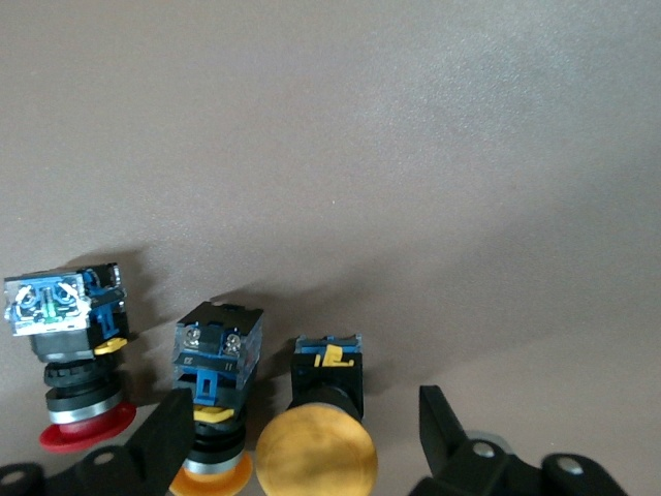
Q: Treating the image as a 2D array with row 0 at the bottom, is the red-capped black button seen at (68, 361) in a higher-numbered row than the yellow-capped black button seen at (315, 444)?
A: Yes
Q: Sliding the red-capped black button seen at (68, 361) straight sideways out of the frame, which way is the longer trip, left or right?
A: Right
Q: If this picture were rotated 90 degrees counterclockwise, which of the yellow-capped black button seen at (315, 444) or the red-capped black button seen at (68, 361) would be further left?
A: The red-capped black button
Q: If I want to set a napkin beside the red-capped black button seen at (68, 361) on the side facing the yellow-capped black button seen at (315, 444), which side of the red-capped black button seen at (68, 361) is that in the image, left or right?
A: Right
